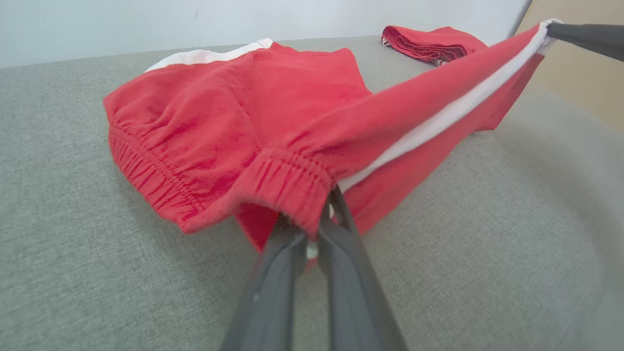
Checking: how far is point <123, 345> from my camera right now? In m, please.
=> Approximately 0.127 m.
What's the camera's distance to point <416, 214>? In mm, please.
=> Approximately 225 mm.
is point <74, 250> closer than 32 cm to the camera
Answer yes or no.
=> Yes.
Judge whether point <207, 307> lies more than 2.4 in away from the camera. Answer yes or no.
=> Yes.
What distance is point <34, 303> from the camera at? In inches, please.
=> Approximately 5.1 in.
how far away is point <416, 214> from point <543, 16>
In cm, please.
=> Approximately 138.8 cm.
